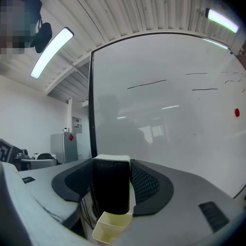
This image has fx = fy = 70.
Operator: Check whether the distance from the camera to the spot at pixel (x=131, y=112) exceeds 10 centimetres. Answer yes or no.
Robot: Yes.
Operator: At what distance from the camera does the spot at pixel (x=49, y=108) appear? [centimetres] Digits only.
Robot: 182.3
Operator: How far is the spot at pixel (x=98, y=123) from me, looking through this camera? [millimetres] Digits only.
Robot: 227
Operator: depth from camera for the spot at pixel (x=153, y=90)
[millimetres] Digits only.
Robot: 209
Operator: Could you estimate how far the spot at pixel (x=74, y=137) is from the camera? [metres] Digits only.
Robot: 2.000
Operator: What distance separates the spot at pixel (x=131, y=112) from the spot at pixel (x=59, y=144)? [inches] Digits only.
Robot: 91.7
